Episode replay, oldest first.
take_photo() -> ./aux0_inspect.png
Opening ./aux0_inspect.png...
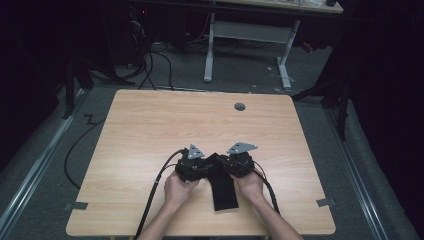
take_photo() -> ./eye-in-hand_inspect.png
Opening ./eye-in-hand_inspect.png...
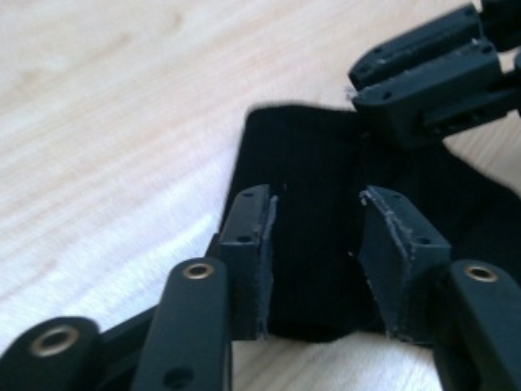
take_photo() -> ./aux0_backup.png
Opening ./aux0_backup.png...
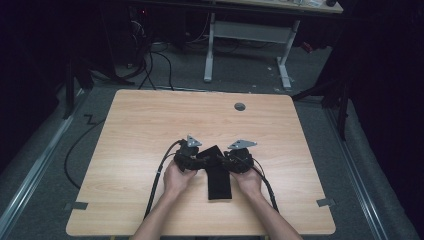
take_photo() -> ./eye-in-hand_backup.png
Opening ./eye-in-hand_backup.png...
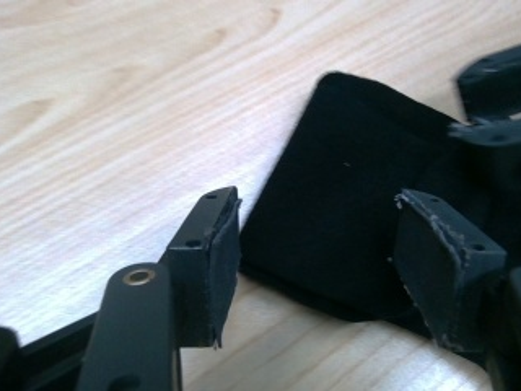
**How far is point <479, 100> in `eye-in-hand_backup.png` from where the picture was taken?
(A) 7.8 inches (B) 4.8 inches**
B

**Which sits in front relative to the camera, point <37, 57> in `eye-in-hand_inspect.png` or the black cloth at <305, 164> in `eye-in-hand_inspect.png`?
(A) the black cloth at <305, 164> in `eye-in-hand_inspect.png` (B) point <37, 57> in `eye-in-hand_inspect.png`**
A

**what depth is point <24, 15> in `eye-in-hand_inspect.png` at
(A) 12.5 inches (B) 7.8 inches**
B

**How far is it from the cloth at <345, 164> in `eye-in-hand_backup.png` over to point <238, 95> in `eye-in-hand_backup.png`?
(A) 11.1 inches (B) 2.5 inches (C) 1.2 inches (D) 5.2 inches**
B

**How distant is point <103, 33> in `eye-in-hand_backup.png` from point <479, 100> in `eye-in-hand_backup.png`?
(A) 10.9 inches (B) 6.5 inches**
B

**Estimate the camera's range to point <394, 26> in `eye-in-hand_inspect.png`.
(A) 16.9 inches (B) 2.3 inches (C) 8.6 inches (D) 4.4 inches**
C

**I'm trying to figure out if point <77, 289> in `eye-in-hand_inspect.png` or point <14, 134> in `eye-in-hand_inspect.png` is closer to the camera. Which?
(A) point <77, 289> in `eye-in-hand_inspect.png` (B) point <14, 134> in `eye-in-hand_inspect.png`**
A

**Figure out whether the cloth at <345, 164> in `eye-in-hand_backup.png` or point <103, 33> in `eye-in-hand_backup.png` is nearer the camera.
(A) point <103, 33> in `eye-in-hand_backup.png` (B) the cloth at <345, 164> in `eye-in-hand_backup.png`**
B

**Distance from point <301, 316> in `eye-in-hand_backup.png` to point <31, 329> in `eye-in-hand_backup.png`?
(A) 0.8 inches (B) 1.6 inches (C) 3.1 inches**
C

